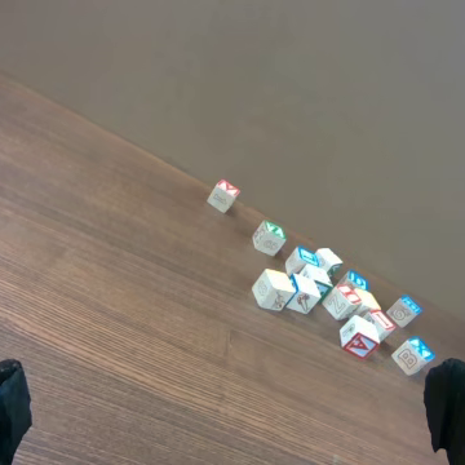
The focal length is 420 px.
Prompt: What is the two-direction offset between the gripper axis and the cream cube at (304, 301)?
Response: right: 7.7cm and down: 19.9cm

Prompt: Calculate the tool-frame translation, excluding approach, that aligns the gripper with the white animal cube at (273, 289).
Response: right: 4.1cm and down: 17.3cm

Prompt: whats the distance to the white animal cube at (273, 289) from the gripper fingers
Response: 34.5cm

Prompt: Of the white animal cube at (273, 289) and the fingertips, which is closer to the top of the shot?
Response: the white animal cube at (273, 289)

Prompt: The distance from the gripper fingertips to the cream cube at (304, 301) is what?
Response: 37.9cm

